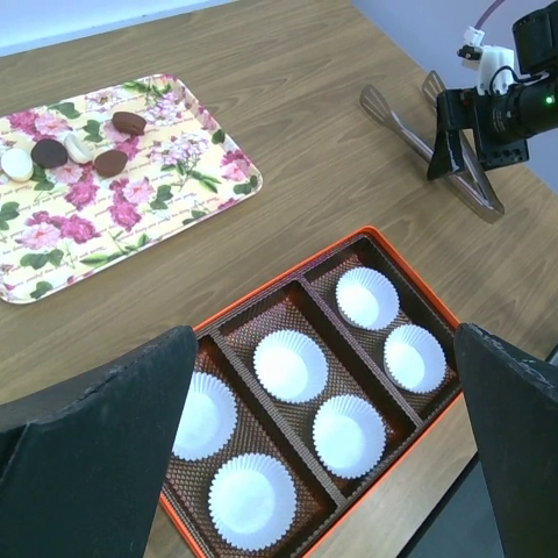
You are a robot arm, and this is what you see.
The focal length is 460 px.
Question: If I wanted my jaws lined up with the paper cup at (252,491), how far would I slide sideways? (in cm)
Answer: 6.0 centimetres to the left

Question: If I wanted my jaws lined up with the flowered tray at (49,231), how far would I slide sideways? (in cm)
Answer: 27.3 centimetres to the left

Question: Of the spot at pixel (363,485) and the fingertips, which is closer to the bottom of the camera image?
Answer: The spot at pixel (363,485)

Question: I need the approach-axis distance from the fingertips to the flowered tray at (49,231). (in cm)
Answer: Approximately 24.2 centimetres

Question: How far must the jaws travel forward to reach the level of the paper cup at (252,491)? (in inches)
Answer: Approximately 0.9 inches

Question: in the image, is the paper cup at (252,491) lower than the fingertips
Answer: Yes

